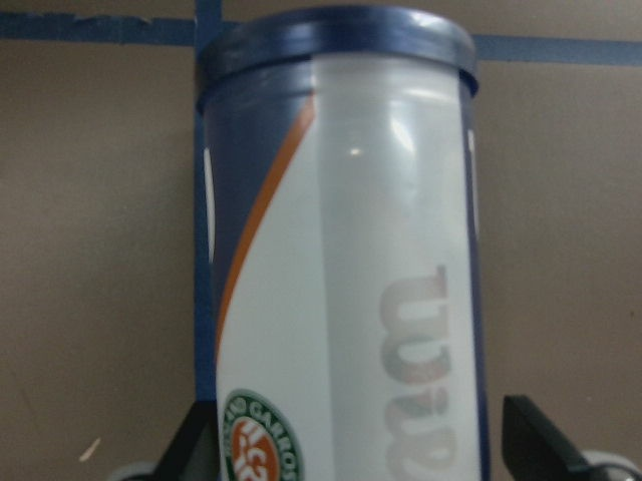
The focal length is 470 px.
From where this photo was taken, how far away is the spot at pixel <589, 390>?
about 0.182 m

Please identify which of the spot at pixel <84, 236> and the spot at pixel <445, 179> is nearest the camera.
the spot at pixel <445, 179>

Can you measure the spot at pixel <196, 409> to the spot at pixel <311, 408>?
about 0.053 m

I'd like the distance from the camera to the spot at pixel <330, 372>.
about 0.100 m

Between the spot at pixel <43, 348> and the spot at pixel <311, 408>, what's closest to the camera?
the spot at pixel <311, 408>

